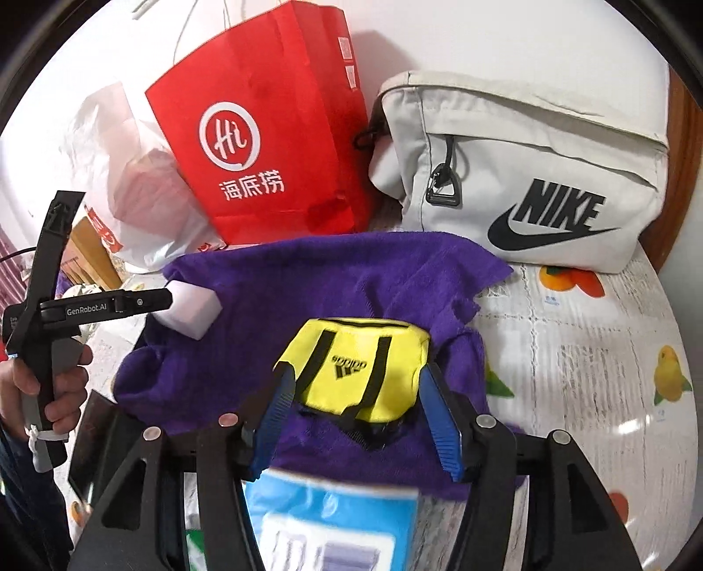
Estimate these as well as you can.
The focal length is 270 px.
From the look of it, the spot at 320,253 is 271 mm from the camera.
In this image, the depth of the spot at 285,135 is roughly 217 mm.
From where the picture was taken, the spot at 434,270 is about 216 mm away.
The scene depth at the spot at 559,336 is 186 mm.
The Euclidean distance from the spot at 320,253 to the spot at 559,336 measures 243 mm.
Measured from the camera, the spot at 578,329 is 184 mm away.
Measured from the camera, the spot at 446,245 is 226 mm away.
